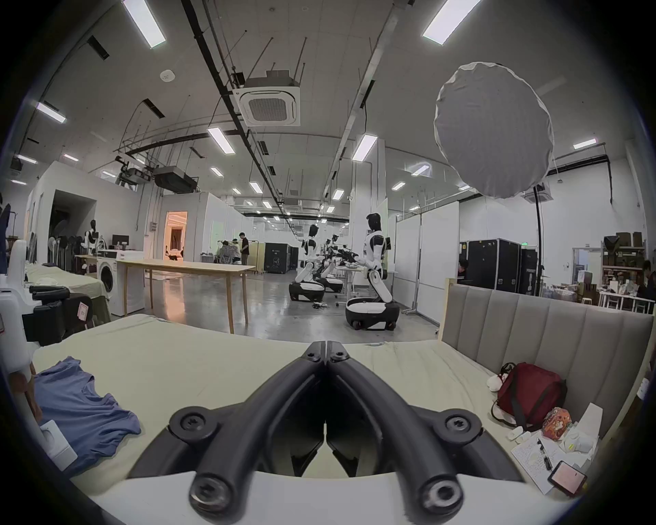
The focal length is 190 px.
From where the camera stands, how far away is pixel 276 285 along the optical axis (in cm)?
545.0

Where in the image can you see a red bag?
(528,393)

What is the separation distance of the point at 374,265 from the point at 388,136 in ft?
17.887

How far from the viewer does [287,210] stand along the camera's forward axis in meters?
8.518

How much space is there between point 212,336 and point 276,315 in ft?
6.753

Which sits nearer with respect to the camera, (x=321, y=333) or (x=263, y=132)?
(x=321, y=333)

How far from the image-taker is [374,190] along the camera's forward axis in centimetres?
585.7

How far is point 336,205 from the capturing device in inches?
330.26

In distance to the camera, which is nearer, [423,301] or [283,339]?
[283,339]

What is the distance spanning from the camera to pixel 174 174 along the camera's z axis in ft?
14.792

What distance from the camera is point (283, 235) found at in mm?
8260

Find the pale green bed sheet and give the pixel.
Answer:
[199, 359]

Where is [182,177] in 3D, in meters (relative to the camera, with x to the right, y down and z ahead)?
(-4.898, -2.889, 4.920)

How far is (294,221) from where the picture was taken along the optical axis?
8313 millimetres

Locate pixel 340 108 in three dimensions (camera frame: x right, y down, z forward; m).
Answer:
(0.355, -4.287, 4.285)

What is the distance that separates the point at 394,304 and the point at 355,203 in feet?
14.040

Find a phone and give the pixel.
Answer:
(567, 476)

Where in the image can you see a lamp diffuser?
[492,128]

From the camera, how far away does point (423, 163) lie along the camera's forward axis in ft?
21.625

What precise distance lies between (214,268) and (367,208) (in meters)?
5.182

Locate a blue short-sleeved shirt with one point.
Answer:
(82,408)

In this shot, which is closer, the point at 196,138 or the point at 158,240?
the point at 196,138

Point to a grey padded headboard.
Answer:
[554,341]
